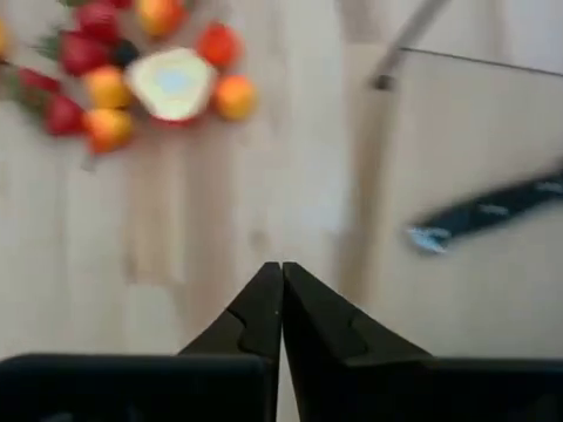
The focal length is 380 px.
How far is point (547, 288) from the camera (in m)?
0.231
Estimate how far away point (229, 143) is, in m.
0.288
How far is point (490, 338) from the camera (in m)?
0.227
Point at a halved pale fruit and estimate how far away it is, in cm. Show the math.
Pixel: (170, 76)
Opposite edges: (138, 98), (215, 72)
Size in the image = √((215 − 138)² + (98 − 72)²) = 81 px
True size ≈ 5.7 cm
Depth = focal length × true size ÷ size in the image = 380 × 5.7 ÷ 81 = 26.7 cm
